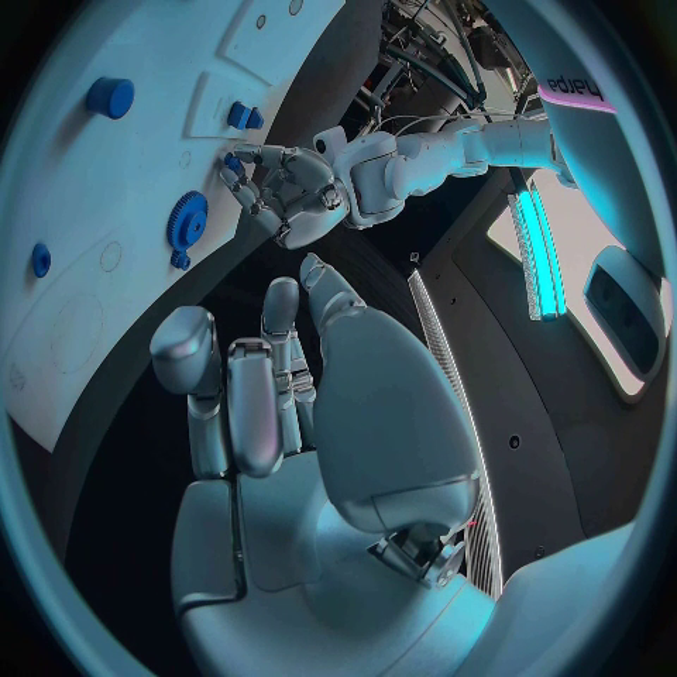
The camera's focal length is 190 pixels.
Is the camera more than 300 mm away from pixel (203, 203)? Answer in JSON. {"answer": false}
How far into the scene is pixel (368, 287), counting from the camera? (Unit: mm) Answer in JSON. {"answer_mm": 1812}
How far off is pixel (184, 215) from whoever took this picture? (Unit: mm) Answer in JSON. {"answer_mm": 155}
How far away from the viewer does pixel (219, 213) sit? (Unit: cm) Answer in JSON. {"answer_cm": 24.0}
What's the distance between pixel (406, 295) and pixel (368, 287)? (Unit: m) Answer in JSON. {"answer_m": 1.130}
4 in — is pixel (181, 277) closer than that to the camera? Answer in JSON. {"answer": false}
